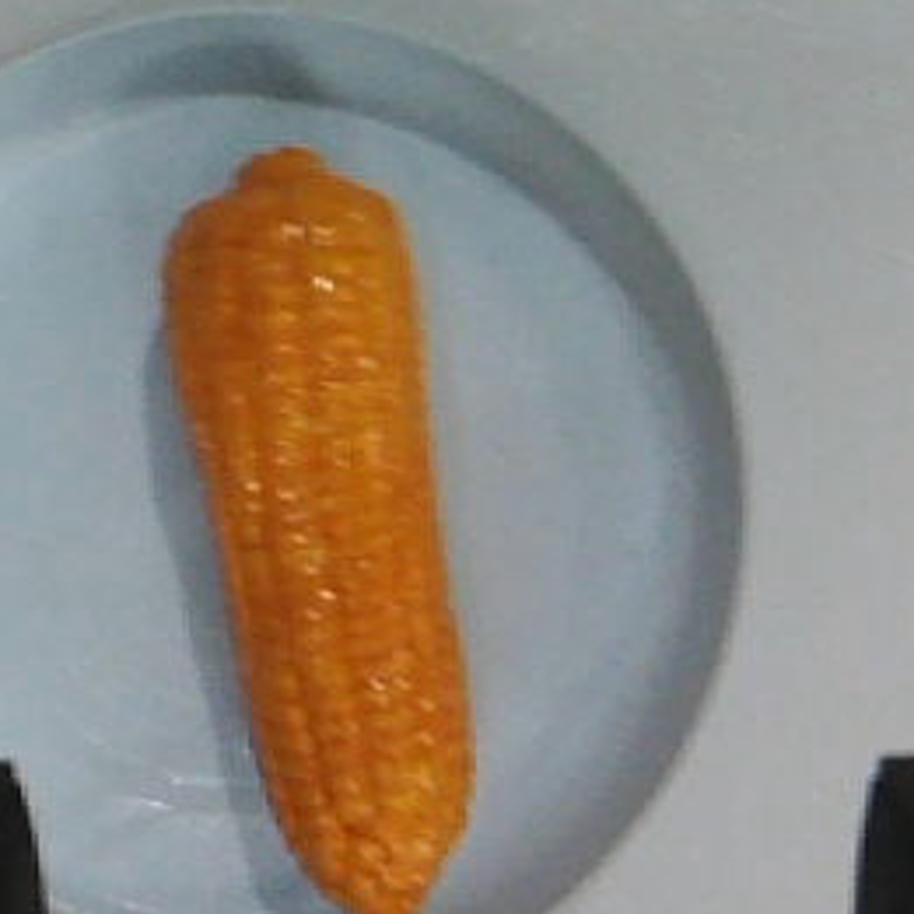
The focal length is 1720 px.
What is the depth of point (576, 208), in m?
0.321
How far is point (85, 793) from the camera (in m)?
0.323
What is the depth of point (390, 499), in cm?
28.5
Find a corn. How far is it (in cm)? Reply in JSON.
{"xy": [292, 302], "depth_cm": 27.9}
